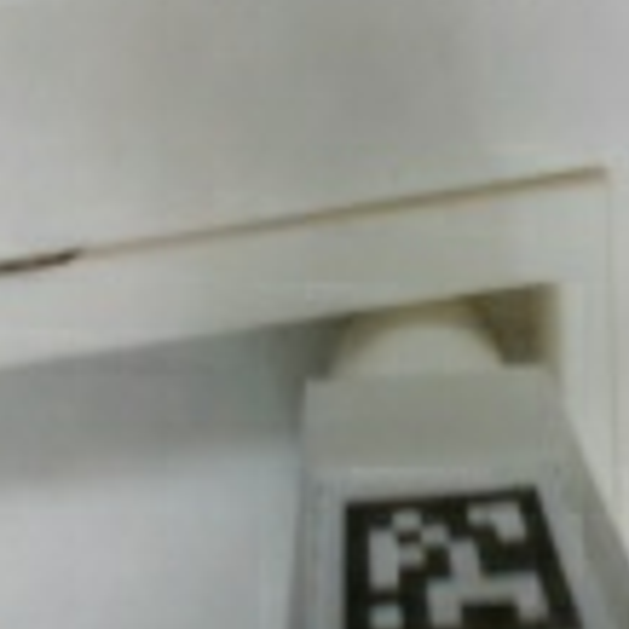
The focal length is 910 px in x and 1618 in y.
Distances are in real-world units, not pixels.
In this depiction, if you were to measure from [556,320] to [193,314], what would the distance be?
0.047 metres

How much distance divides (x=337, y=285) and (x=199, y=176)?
0.063 ft

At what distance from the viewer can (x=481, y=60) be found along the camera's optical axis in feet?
0.375

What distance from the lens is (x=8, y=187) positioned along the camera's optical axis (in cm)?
12.0

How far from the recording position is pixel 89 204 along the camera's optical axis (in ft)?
0.391

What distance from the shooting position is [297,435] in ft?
0.482

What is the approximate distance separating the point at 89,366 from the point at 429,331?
5.5cm

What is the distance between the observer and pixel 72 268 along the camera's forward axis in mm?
120

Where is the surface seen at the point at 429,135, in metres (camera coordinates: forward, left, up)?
(0.116, -0.015, 0.013)

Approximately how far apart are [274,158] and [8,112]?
33 millimetres

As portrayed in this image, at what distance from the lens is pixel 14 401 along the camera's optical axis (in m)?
0.149

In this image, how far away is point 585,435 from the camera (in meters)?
0.118

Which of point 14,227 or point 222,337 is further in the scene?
point 222,337

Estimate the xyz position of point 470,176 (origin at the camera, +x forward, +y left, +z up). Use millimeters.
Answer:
(116, -20, 10)

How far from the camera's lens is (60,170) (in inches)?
4.68

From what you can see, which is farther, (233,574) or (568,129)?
(233,574)

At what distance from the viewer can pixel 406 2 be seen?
0.375 ft

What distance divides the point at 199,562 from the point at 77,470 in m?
0.021

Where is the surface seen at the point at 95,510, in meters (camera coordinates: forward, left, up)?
(0.150, 0.035, -0.018)

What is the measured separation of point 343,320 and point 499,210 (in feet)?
0.112

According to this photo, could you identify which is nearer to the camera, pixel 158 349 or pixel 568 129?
pixel 568 129
